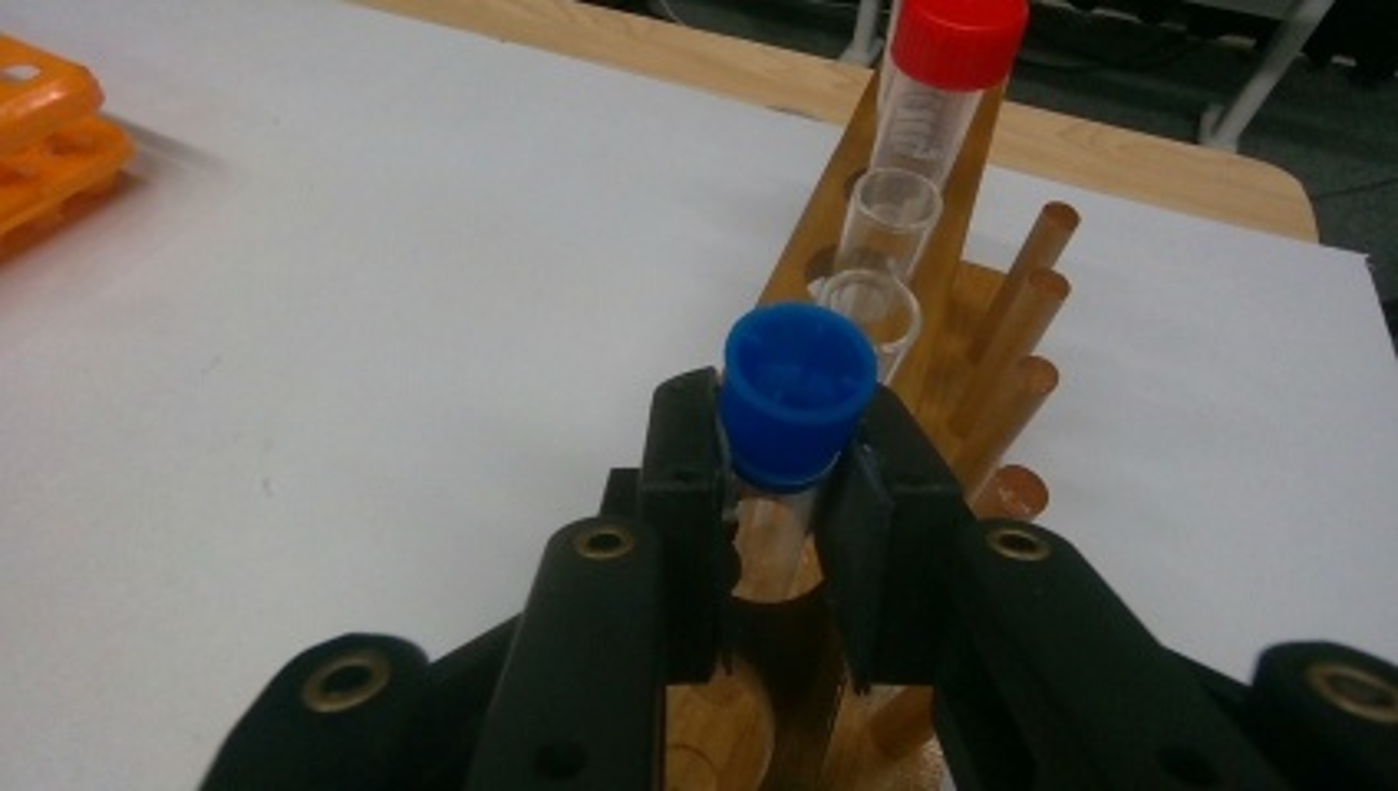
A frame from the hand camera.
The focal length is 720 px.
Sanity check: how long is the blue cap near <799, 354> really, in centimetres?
About 2 cm, I think.

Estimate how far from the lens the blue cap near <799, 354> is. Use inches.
It's 3 in away.

